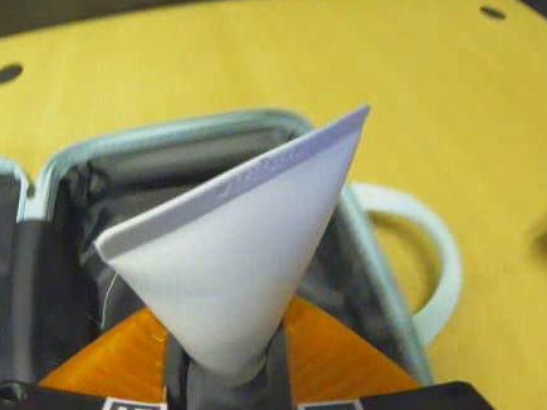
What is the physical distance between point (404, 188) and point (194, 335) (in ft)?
0.993

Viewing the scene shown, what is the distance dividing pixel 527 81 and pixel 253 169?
555mm

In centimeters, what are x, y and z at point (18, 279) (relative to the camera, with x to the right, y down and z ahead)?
(-16.3, 6.4, 22.3)

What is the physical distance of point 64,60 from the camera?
1.572 ft

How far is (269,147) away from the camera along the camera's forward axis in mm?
316

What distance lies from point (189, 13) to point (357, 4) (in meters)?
0.281

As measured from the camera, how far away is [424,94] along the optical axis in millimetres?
442

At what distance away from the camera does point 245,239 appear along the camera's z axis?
84mm

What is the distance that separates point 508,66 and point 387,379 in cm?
56.4

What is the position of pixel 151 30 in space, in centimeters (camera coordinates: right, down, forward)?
(-18.0, -28.9, 52.3)

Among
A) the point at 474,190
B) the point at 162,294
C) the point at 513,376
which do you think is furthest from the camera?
the point at 474,190

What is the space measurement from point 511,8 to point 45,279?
2.843 feet

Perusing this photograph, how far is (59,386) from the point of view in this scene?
0.081m

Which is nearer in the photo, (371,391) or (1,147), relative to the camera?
(371,391)

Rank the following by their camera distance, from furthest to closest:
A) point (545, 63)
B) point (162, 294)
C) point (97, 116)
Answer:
1. point (545, 63)
2. point (97, 116)
3. point (162, 294)

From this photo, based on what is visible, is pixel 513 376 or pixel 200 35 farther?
pixel 200 35

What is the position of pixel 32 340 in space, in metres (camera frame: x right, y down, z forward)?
(-0.139, 0.100, 0.199)

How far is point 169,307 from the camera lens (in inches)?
3.56

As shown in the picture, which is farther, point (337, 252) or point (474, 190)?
point (474, 190)

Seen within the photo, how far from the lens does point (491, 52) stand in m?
0.500

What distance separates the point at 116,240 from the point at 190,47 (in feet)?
1.639

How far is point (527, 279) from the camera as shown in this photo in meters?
0.299

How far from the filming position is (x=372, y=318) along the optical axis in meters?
0.226
